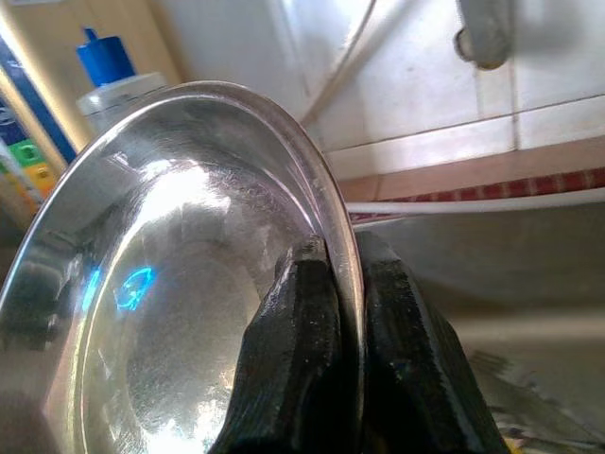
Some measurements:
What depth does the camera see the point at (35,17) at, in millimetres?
around 240 mm
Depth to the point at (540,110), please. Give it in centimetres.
around 33.1 cm
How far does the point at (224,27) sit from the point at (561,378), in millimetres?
around 440 mm
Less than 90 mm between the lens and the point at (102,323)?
no
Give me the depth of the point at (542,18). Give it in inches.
around 11.7 in
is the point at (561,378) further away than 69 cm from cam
no
